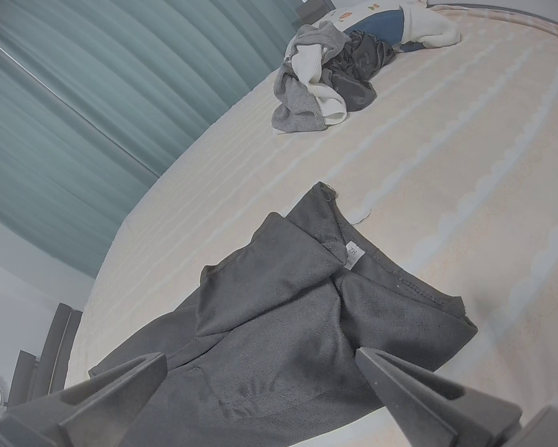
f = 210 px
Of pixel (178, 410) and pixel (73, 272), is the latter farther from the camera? Yes.
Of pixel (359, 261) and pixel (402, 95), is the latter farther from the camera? Yes.
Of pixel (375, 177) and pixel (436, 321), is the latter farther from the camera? No.
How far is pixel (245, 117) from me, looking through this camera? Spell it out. Seventy-six centimetres.
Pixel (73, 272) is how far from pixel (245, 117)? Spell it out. Two hundred fifty-nine centimetres.
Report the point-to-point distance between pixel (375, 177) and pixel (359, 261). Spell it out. Ten centimetres.
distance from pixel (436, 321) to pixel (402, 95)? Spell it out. Thirty-three centimetres.
